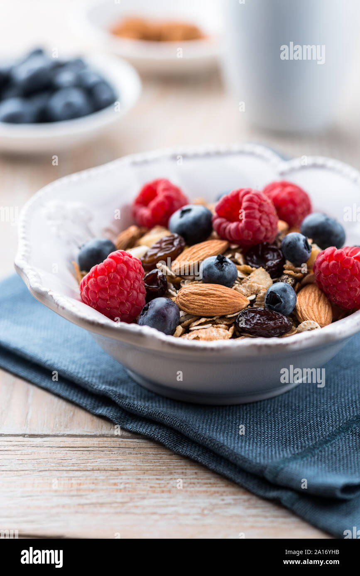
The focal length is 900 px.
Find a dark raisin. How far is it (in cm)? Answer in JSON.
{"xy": [263, 323], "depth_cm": 24.9}
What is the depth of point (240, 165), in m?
0.327
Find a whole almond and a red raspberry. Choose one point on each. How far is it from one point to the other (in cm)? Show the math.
Whole almond: pixel (210, 300), depth ≈ 25.6 cm
Red raspberry: pixel (115, 286), depth ≈ 25.3 cm
Gap in the image plane ≈ 2.7 cm
Depth gap = 25.6 - 25.3 = 0.3 cm
Total distance = √(gap in the image plane² + depth gap²) = √(2.7² + 0.3²) = 2.7 cm
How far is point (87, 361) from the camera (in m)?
0.283
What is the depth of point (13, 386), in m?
0.276
